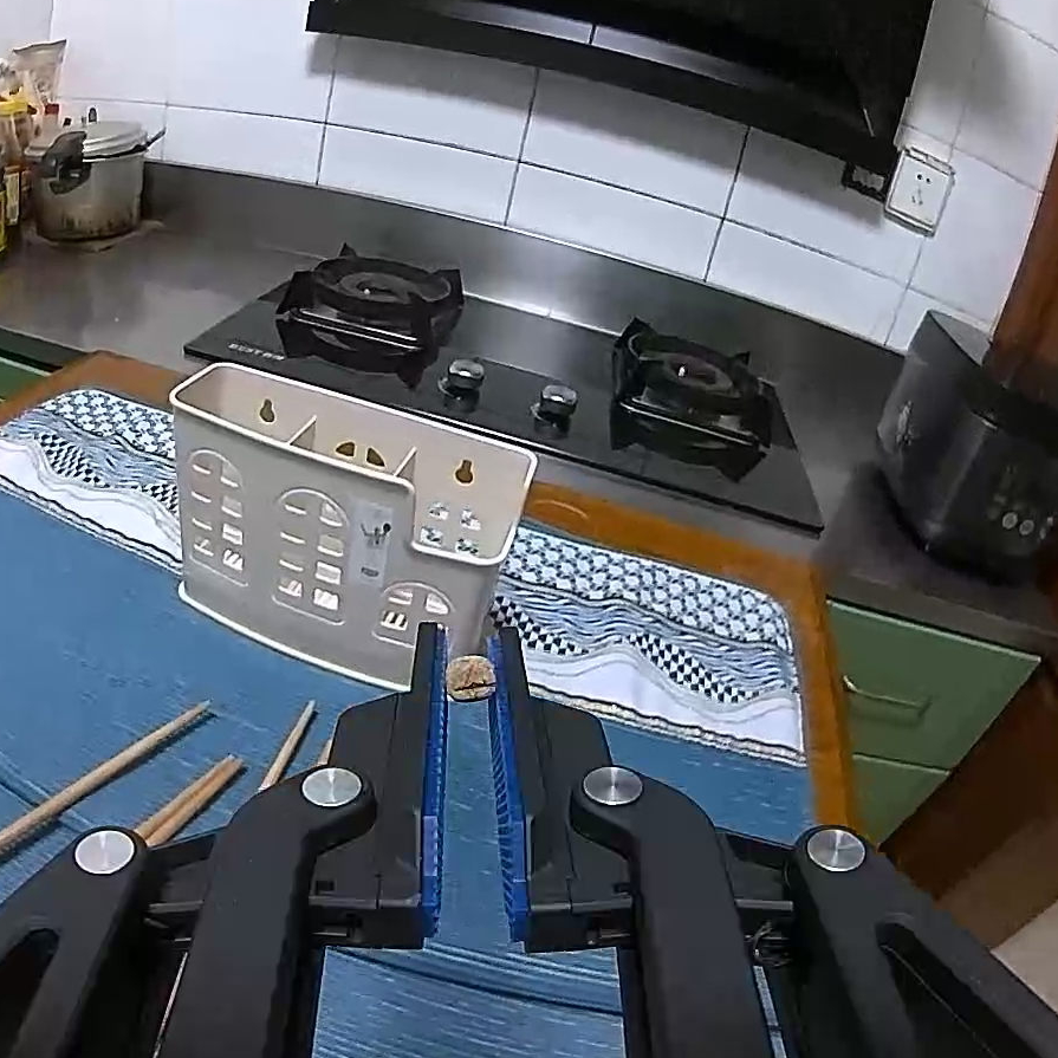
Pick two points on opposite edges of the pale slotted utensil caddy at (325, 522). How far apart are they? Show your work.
True span: about 15.4 cm
Edges: (287, 652), (362, 402)
Span in the image = sqrt((362 - 287)^2 + (652 - 402)^2) = 261 px
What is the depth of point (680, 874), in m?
0.07
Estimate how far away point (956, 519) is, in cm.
67.8
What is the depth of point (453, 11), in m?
0.92
